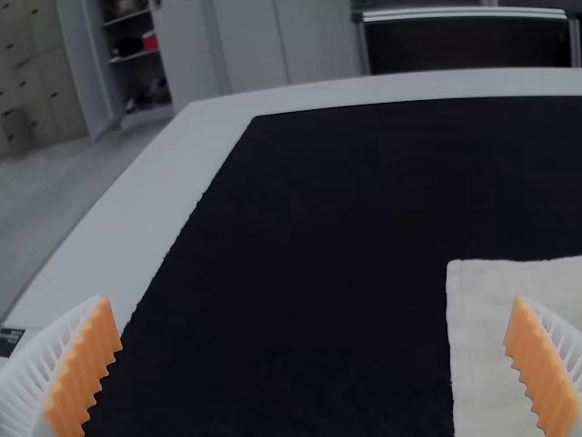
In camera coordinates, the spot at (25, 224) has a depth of 256cm.
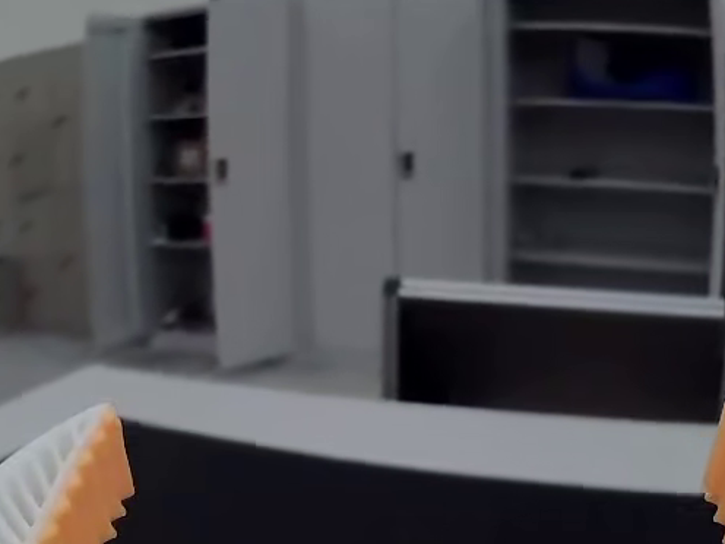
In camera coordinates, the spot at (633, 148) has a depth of 357cm.
